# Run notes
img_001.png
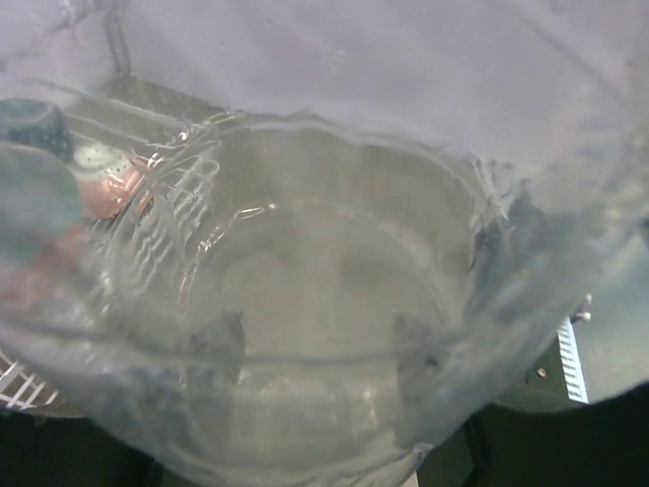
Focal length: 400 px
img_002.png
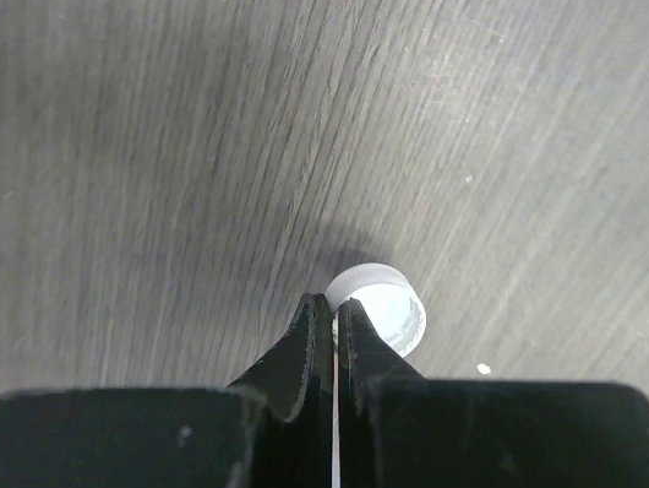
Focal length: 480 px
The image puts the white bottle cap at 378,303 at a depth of six inches.
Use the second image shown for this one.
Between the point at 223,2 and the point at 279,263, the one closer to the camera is the point at 223,2.
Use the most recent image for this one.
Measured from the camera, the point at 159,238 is six inches away.
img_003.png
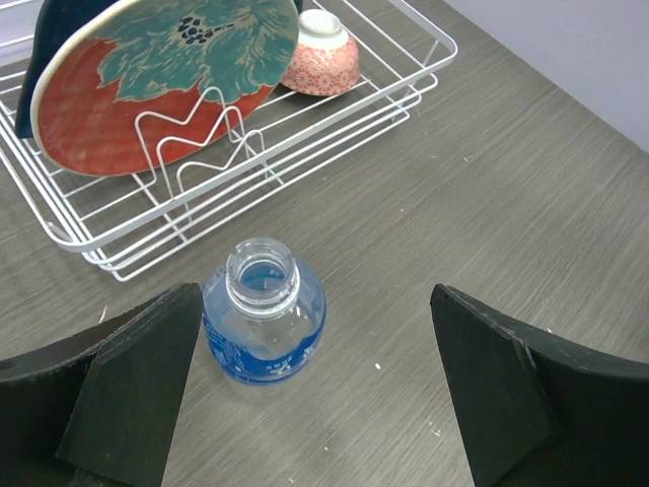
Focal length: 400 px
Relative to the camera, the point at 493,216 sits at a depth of eighteen inches.
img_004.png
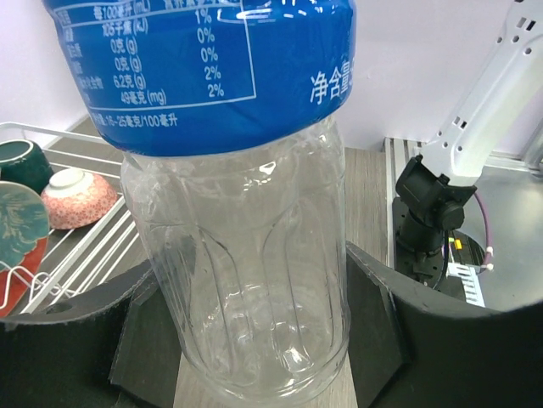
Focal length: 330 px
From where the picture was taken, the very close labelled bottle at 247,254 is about three inches away.
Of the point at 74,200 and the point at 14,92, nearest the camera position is the point at 74,200.
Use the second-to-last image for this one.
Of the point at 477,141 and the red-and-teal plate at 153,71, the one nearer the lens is the red-and-teal plate at 153,71.
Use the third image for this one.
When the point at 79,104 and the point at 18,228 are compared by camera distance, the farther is the point at 18,228.
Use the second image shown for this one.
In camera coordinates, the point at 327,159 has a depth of six inches.
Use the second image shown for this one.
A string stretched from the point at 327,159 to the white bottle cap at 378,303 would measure two inches.
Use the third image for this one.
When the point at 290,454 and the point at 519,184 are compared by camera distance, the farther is the point at 519,184.
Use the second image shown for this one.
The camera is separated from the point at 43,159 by six inches.
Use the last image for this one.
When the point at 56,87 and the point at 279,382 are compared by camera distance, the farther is the point at 56,87.
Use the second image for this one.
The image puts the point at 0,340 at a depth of seven inches.
